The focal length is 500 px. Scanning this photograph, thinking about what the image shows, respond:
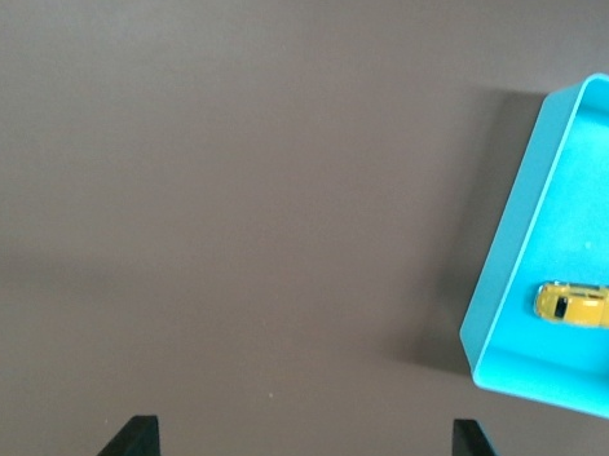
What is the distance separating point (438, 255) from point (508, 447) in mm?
281

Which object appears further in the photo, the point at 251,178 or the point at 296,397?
the point at 296,397

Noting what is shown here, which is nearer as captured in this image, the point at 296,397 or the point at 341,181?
the point at 341,181

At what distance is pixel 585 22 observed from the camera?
0.52 m

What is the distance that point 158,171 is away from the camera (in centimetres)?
57.4

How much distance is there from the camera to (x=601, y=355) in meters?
0.58

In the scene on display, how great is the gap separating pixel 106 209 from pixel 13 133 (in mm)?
126

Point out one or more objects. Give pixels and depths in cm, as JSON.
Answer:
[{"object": "bin", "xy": [507, 264], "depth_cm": 47.1}]

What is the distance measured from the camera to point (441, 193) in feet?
1.84

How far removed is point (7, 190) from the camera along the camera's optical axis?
0.59 meters

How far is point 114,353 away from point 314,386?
0.814 ft

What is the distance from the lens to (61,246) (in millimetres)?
597

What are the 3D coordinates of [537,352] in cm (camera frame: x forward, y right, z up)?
(58.9, 28.7, -15.3)

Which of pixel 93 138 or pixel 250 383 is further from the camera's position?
pixel 250 383

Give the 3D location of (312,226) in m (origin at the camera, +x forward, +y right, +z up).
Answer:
(0.577, 0.010, 0.001)

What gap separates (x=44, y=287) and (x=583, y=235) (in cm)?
63.6

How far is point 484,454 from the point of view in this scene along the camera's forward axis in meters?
0.12

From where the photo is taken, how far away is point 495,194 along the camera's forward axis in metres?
0.56
